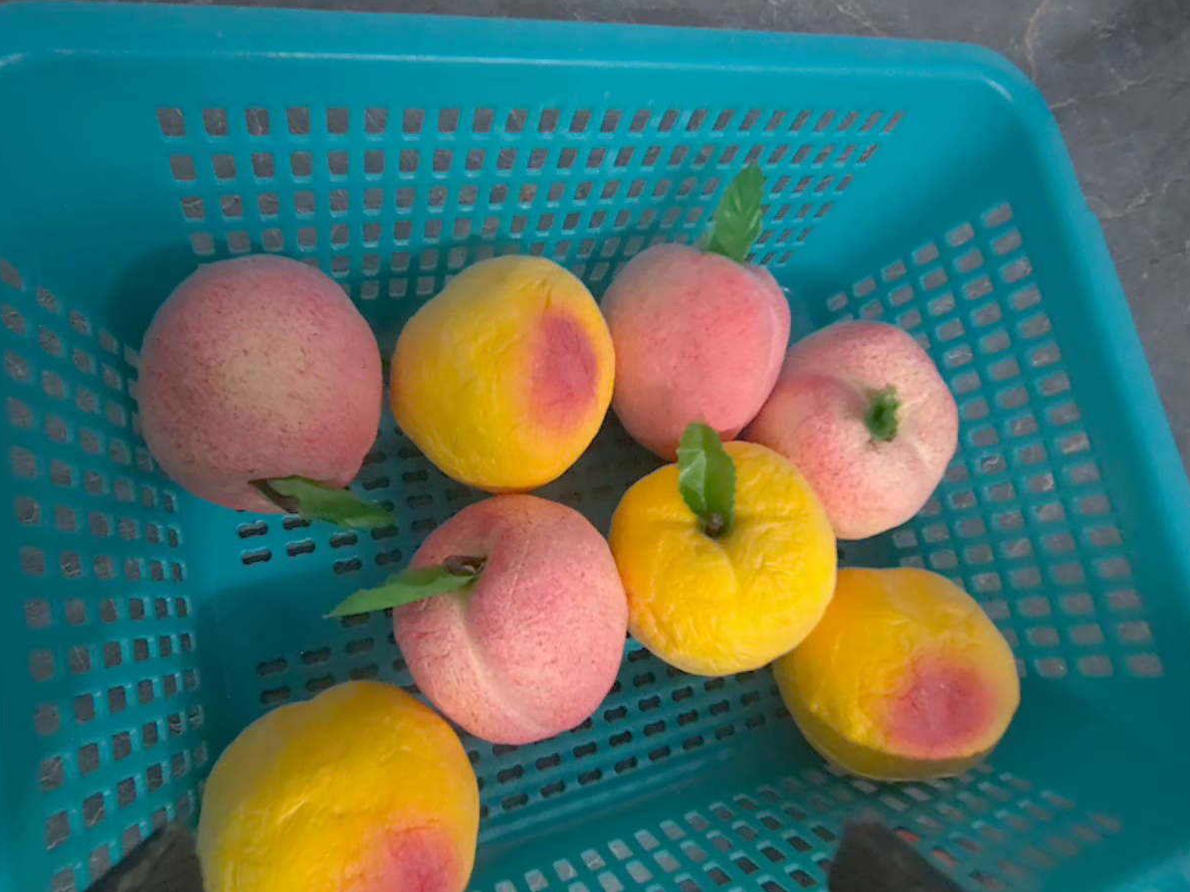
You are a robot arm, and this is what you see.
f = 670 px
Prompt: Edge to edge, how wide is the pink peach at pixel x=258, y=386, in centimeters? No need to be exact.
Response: Around 7cm

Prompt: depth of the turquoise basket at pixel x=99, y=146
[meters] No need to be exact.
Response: Around 0.17m

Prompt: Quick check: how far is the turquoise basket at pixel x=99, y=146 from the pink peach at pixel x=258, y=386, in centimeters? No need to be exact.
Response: Around 7cm

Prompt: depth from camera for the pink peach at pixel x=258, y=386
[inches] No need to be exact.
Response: Around 7in

